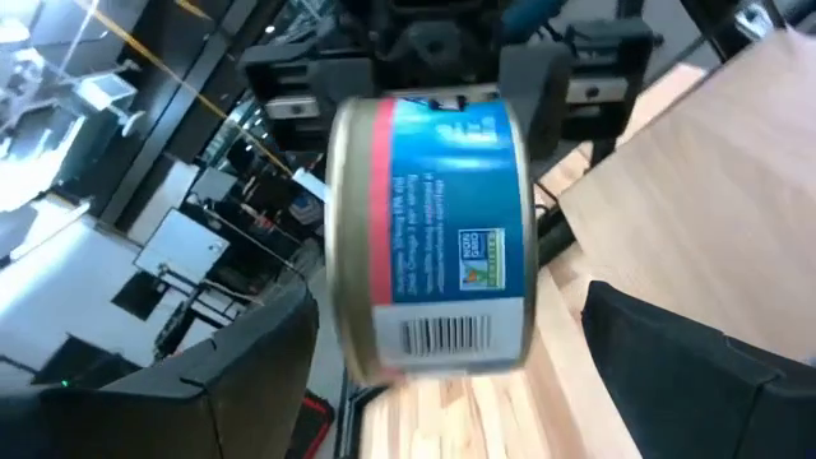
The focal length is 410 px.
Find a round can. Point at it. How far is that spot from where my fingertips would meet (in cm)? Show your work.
Where the fingertips would meet: at (450, 306), depth ≈ 11.0 cm
Round can: at (431, 263), depth ≈ 9.3 cm
Ahead = object depth − fingertip depth = 9.3 − 11.0 = -1.7 cm
Right of the fingertips ≈ -0.6 cm
Down from the fingertips ≈ -1.2 cm
Distance = √(ahead² + right² + down²) = √((-1.7)² + (-0.6)² + (-1.2)²) = 2.2 cm
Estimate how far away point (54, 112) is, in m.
3.632
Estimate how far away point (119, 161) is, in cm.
398.6
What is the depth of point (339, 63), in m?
0.177
